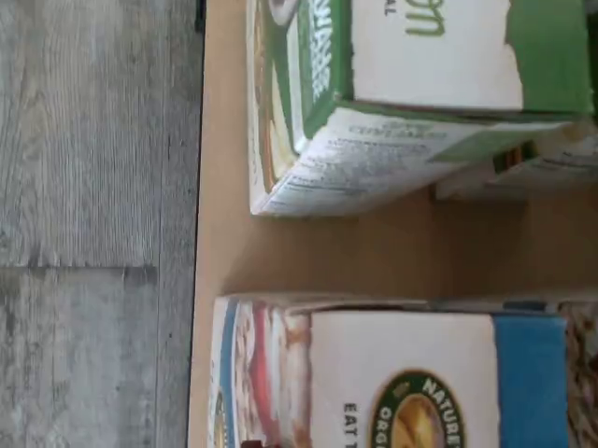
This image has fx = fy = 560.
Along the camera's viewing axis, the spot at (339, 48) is 12.6cm out.
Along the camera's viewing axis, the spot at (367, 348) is 11.9cm out.
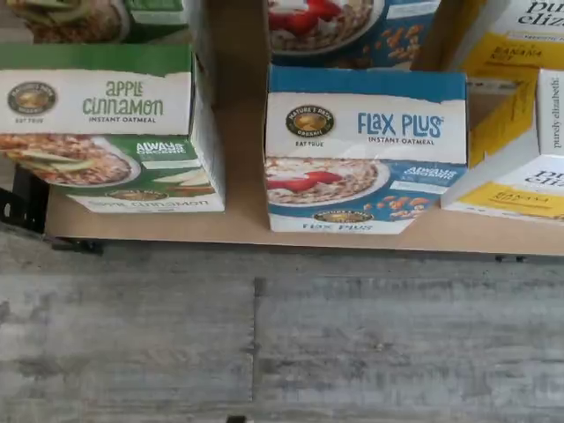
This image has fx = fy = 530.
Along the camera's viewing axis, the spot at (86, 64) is 33.1cm out.
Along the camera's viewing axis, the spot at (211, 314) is 58.0cm out.
